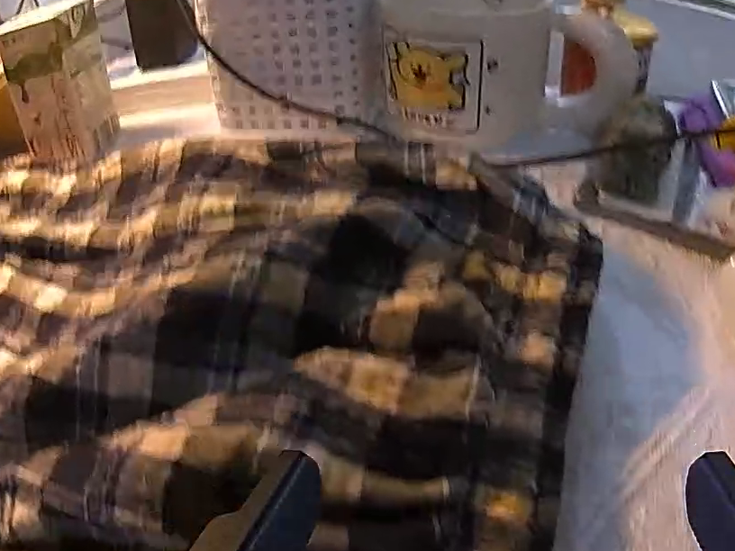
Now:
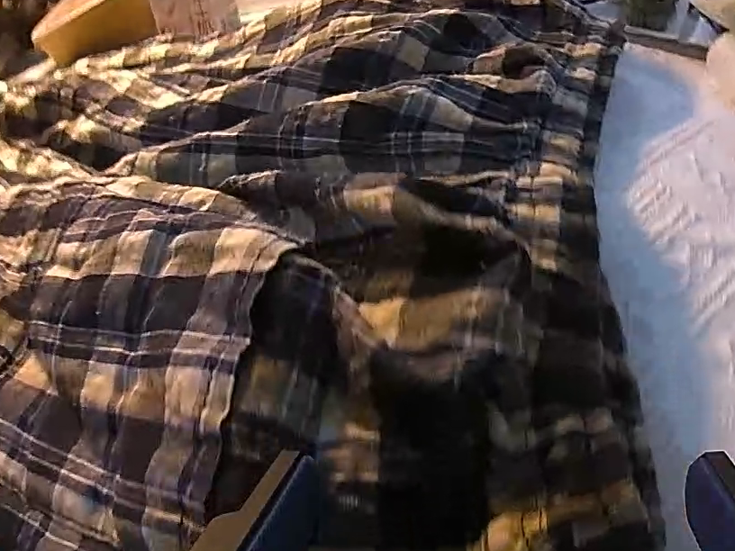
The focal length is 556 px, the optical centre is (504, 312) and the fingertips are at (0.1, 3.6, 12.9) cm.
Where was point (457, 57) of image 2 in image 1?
[350, 289]
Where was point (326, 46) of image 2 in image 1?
[170, 251]
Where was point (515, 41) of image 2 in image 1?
[435, 265]
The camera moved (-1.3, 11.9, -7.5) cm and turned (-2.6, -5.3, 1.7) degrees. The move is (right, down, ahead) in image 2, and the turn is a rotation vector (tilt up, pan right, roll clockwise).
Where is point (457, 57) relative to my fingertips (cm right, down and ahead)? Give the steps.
Same point in image 1: (350, 289)
Lens distortion: too large to triangulate
Estimated depth ≈ 26.1 cm
Right of the camera ≈ -2.4 cm
Down from the camera ≈ -13.0 cm
From the fingertips = (right, down, depth) - fingertips = (-2.4, -13.0, 26.1) - (0.1, 3.6, 12.9) = (-2.5, -16.6, 13.2) cm
Is that point where the fingertips would close? no
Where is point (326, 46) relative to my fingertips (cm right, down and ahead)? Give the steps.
Same point in image 1: (170, 251)
Lens distortion: too large to triangulate
Estimated depth ≈ 27.2 cm
Right of the camera ≈ -9.9 cm
Down from the camera ≈ -14.8 cm
From the fingertips = (right, down, depth) - fingertips = (-9.9, -14.8, 27.2) - (0.1, 3.6, 12.9) = (-10.0, -18.4, 14.3) cm
Is that point where the fingertips would close? no
